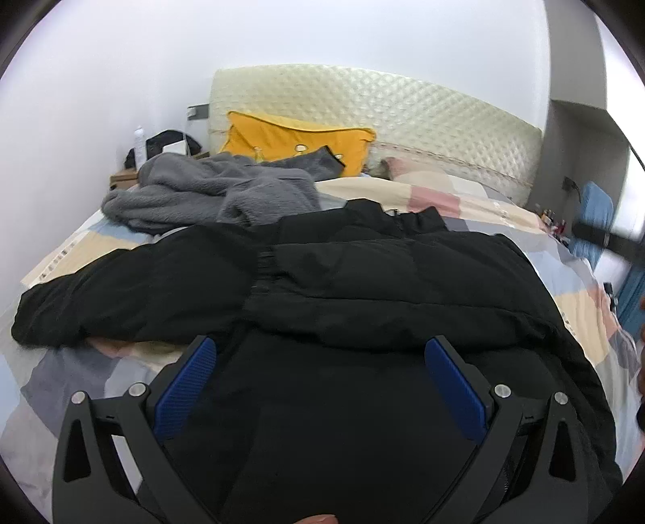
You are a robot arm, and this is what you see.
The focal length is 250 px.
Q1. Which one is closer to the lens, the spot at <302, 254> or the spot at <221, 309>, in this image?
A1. That would be the spot at <221, 309>.

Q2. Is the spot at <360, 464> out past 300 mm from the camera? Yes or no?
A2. no

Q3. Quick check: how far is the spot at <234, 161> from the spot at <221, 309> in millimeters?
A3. Close to 624 mm.

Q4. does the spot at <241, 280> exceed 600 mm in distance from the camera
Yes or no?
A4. no

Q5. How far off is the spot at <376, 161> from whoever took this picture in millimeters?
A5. About 1017 mm.

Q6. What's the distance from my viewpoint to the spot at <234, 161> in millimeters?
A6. Looks like 716 mm.

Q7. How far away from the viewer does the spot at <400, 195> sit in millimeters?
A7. I'd say 655 mm.

